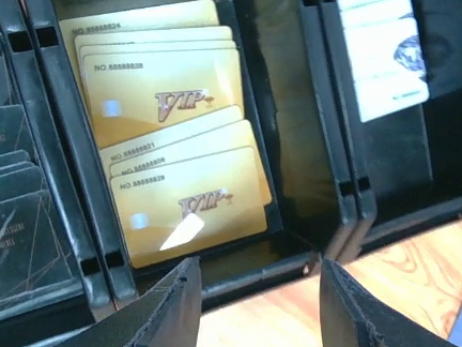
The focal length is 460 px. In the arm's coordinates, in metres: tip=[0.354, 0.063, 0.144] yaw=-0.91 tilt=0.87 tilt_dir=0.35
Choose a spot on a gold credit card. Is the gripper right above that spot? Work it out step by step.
Gold credit card: pixel (187, 202)
Spot straight below the gripper: (181, 227)
Gap right in the image ≈ 0.003 m
Gap up in the image ≈ 0.014 m
Image right, in the arm's axes = (cos(yaw), sin(yaw)) = (cos(-0.91), sin(-0.91)) = (0.614, -0.790)
Image up, in the arm's axes = (-sin(yaw), cos(yaw)) = (0.790, 0.614)
Move = gap right · image right + gap up · image up = 0.003 · (0.614, -0.790) + 0.014 · (0.790, 0.614) = (0.013, 0.006) m
New position = tip + move = (0.354, 0.063) + (0.013, 0.006) = (0.367, 0.069) m
Distance to move = √(0.013² + 0.006²) = 0.014 m
Lined up (within 0.02 m)? 0.014 < 0.02, so yes
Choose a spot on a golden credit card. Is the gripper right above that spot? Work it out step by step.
Golden credit card: pixel (228, 138)
Spot straight below the gripper: (181, 227)
Gap right in the image ≈ 0.027 m
Gap up in the image ≈ 0.053 m
Image right, in the arm's axes = (cos(yaw), sin(yaw)) = (cos(-0.91), sin(-0.91)) = (0.614, -0.790)
Image up, in the arm's axes = (-sin(yaw), cos(yaw)) = (0.790, 0.614)
Move = gap right · image right + gap up · image up = 0.027 · (0.614, -0.790) + 0.053 · (0.790, 0.614) = (0.058, 0.011) m
New position = tip + move = (0.354, 0.063) + (0.058, 0.011) = (0.412, 0.074) m
Distance to move = √(0.058² + 0.011²) = 0.059 m
Lined up (within 0.02 m)? 0.059 ≥ 0.02, so no
